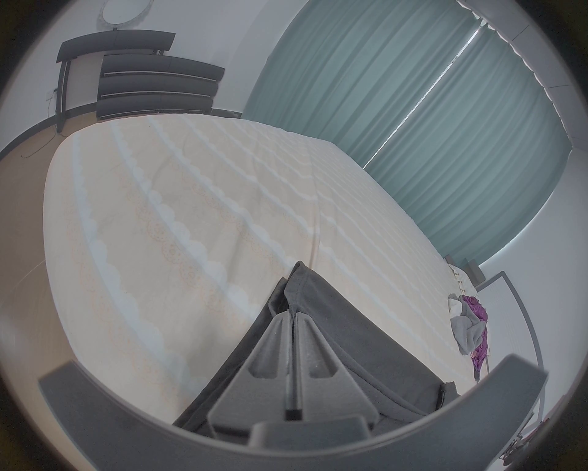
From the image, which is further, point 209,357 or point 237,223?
point 237,223

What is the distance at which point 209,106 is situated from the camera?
1.313 meters

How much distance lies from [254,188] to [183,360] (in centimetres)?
23.6

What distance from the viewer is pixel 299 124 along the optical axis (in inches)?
58.90

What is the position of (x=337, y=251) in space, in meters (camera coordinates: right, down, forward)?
(0.072, 0.027, 0.259)

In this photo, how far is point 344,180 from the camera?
550 millimetres

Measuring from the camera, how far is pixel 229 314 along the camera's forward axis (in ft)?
0.403

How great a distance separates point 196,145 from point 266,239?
228mm

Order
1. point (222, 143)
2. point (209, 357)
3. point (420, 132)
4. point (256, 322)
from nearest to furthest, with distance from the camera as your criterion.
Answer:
point (209, 357) < point (256, 322) < point (222, 143) < point (420, 132)

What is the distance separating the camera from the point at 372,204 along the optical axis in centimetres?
56.5

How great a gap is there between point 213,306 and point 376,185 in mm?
1095

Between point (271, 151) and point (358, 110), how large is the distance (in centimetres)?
138.5

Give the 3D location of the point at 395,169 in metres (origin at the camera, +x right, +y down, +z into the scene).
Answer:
(0.942, -0.615, 1.254)

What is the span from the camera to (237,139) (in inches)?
12.94

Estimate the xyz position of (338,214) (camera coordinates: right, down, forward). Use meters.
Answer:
(0.101, -0.048, 0.347)

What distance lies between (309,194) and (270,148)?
0.618 ft

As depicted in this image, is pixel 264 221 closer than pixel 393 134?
Yes

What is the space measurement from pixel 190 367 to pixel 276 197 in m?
0.246

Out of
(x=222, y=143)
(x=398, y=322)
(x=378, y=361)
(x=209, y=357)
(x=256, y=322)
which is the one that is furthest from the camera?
(x=222, y=143)

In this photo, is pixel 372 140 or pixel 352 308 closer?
pixel 352 308

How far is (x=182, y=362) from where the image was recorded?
0.081 meters

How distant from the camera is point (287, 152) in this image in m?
0.433

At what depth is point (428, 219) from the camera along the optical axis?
1.285 metres
